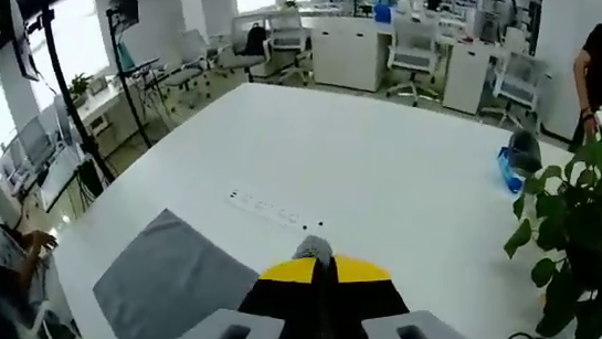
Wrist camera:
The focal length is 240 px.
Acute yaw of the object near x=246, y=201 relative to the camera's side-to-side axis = 29 deg
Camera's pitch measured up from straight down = 47 deg
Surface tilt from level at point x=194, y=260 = 1 deg
